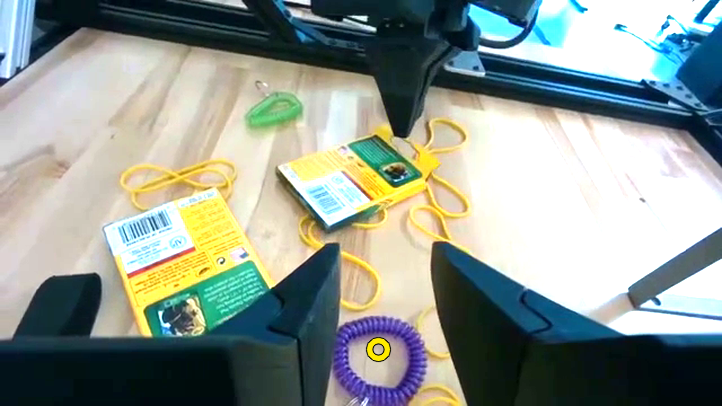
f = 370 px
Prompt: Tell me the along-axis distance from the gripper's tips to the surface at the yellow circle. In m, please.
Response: 0.072 m

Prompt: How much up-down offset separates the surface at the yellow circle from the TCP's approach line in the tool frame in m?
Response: down: 0.099 m

